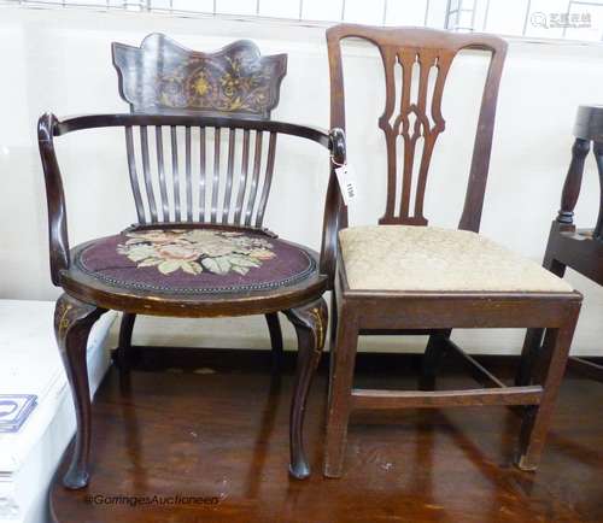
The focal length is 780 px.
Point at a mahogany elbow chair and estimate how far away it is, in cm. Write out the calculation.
Position in the image: (189, 216)
Edge pixels: (81, 487), (200, 53)
Size in pixels = sqrt((200 - 81)^2 + (487 - 53)^2) = 450 px
Physical size: about 93.4 cm
Distance = focal length * physical size / size in pixels = 780 * 93.4 / 450 = 161.9 cm
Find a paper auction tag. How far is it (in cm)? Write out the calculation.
Position in the image: (346, 183)
Edge pixels: (343, 165), (349, 203)
Size in pixels = sqrt((349 - 343)^2 + (203 - 165)^2) = 38 px
Physical size: about 6.9 cm
Distance = focal length * physical size / size in pixels = 780 * 6.9 / 38 = 141.6 cm
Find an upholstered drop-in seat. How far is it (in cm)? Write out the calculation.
Position in the image: (194, 262)
Edge pixels: (74, 259), (315, 264)
Size in pixels = sqrt((315 - 74)^2 + (264 - 259)^2) = 241 px
Physical size: about 44.2 cm
Distance = focal length * physical size / size in pixels = 780 * 44.2 / 241 = 143.1 cm
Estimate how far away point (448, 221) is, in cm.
197.2
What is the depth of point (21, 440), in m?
1.366
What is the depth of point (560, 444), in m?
1.703
